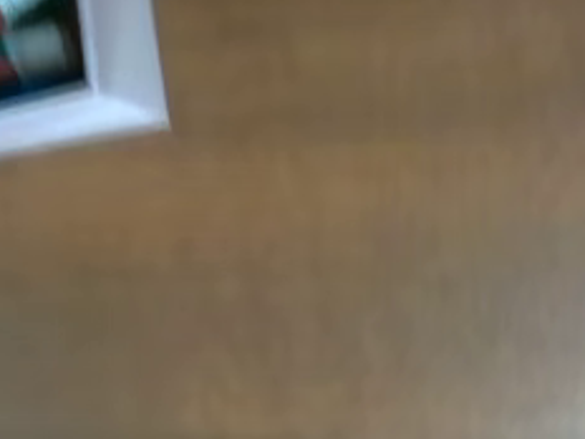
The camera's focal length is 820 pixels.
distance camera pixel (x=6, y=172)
359 mm or so.
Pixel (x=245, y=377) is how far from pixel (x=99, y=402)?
About 68 mm, straight-line.
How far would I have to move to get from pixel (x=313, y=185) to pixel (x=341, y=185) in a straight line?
Straight line: 11 mm.
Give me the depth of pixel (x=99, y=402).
It's roughly 356 mm from the lens.
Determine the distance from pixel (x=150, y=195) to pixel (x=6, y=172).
Somewhere around 68 mm.
